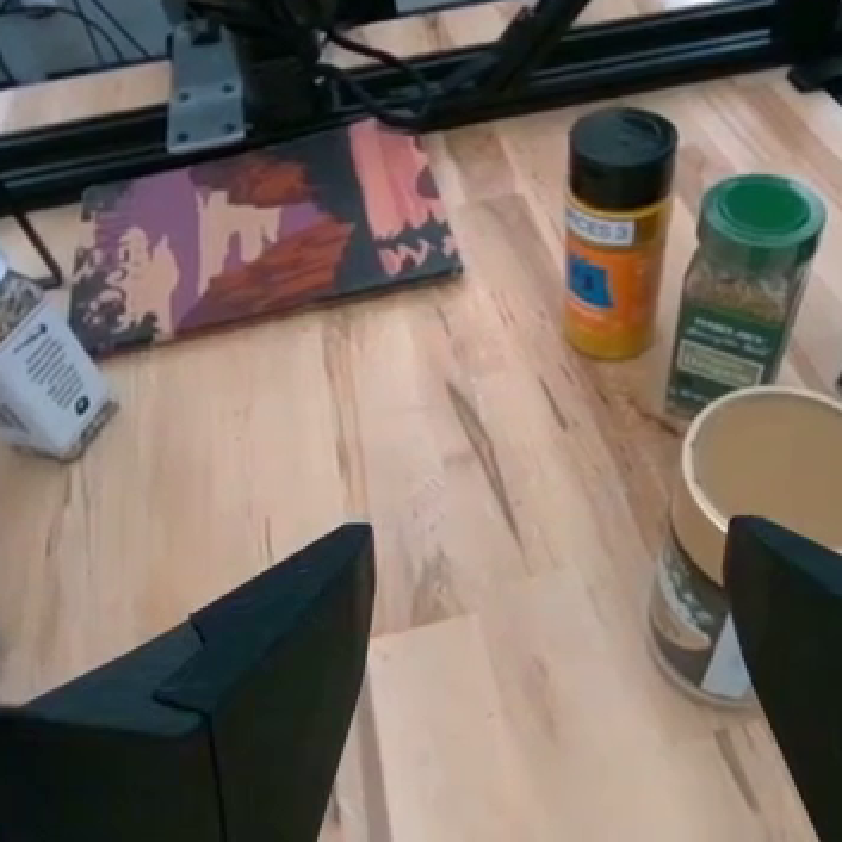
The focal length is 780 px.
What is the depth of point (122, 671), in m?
0.06
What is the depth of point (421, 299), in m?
0.42
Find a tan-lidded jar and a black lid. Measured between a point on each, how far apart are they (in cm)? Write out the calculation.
Tan-lidded jar: at (788, 461), depth ≈ 21.6 cm
Black lid: at (623, 139), depth ≈ 31.1 cm
Difference in the image plane ≈ 12.8 cm
Depth difference = 31.1 - 21.6 = 9.5 cm
Distance = sqrt(difference in the image plane^2 + depth difference^2) = sqrt(12.8^2 + 9.5^2) = 15.9 cm
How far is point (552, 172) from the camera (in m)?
0.49
